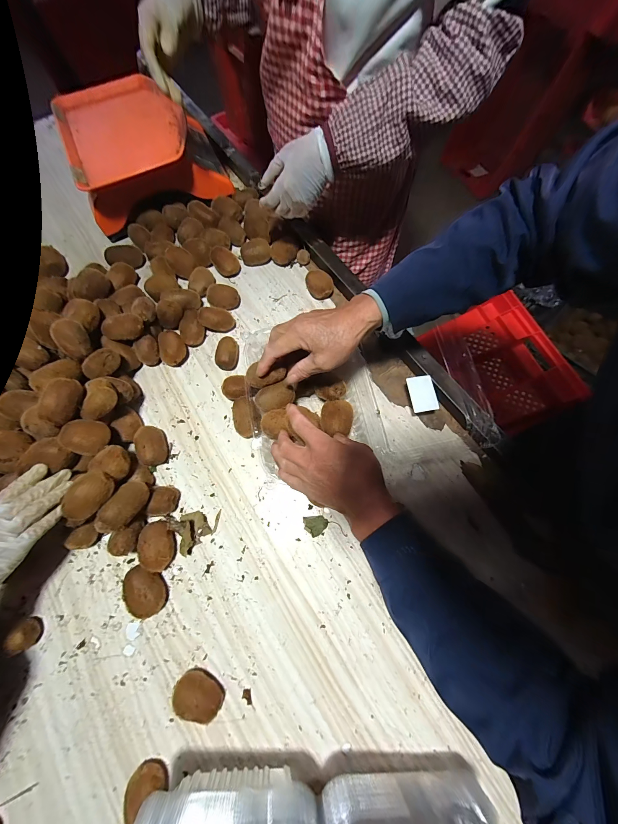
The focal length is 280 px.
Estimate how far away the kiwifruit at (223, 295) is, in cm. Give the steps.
Edge pixels: (206, 297), (240, 297)
Physical size ≈ 6.5 cm
Size in the image = 240 − 206 = 34 px
Distance = focal length × physical size ÷ size in the image = 280 × 6.5 ÷ 34 = 53.5 cm
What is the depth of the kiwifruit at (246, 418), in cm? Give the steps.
Edge pixels: (246, 397), (246, 439)
Physical size ≈ 6.8 cm
Size in the image = 439 − 397 = 42 px
Distance = focal length × physical size ÷ size in the image = 280 × 6.8 ÷ 42 = 45.3 cm
